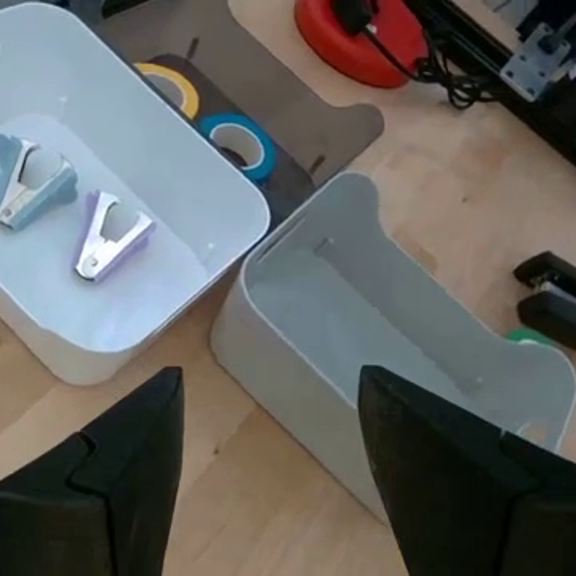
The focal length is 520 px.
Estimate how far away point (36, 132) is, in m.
0.35
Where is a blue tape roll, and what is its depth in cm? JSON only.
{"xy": [237, 135], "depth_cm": 39.2}
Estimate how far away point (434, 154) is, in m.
0.51
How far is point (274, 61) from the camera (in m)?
0.40
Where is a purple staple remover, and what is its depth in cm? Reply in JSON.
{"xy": [101, 253], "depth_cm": 31.4}
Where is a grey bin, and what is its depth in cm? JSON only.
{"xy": [336, 304], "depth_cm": 37.7}
